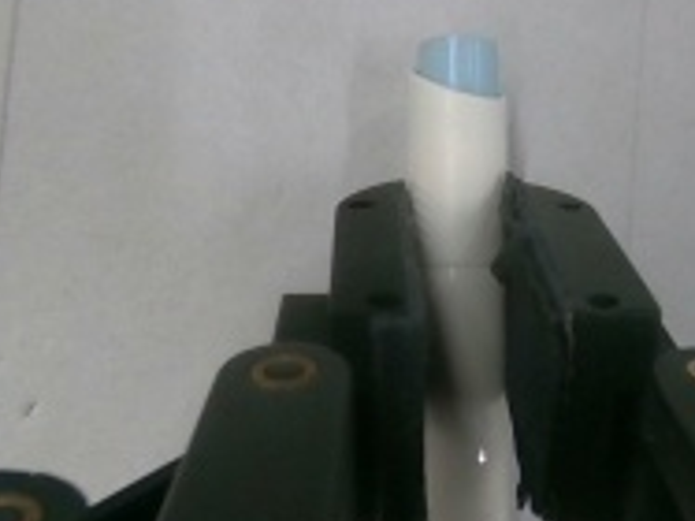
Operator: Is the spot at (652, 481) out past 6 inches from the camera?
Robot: no
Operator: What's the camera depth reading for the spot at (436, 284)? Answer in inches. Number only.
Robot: 3.9
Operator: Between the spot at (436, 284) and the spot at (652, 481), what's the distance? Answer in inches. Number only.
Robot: 1.4
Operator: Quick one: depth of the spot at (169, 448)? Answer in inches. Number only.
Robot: 4.5
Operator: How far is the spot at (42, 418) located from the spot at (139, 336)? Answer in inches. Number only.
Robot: 0.7
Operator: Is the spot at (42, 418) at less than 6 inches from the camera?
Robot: yes
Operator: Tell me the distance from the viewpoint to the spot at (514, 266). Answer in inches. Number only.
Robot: 3.6
